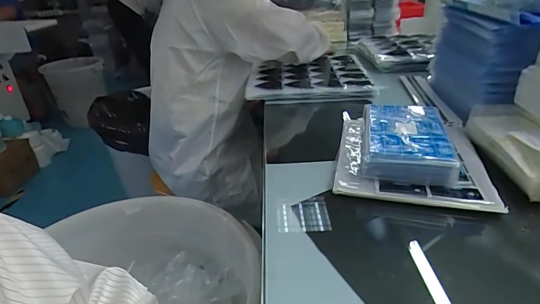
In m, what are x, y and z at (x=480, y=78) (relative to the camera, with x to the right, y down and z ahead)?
(0.361, -0.126, 0.598)

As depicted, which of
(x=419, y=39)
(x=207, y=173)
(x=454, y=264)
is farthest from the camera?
(x=454, y=264)

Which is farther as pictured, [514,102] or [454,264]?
[454,264]

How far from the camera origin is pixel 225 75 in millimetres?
920

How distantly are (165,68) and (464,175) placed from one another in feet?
2.356

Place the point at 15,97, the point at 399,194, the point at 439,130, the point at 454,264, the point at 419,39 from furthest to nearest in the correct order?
the point at 15,97 > the point at 454,264 > the point at 419,39 > the point at 439,130 > the point at 399,194

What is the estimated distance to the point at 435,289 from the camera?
4.372 ft

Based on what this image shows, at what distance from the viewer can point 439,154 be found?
45.4 cm

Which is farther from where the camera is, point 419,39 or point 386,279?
point 386,279

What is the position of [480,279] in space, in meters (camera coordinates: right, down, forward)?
(0.823, 0.499, 1.363)

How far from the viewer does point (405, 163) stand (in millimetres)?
458

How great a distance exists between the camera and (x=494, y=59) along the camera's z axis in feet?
1.896

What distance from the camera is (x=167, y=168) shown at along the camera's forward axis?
98.8 centimetres

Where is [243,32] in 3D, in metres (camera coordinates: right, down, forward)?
(-0.064, -0.282, 0.826)

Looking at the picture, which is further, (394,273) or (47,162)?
(47,162)

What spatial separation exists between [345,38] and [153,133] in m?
0.766

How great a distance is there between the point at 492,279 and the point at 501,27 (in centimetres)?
115.4

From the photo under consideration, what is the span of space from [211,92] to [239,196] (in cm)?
29.2

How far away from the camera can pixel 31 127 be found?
7.029 feet

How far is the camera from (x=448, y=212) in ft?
1.447

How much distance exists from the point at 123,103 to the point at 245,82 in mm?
932

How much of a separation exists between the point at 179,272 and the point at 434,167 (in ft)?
1.872

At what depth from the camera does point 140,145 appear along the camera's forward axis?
45.99 inches
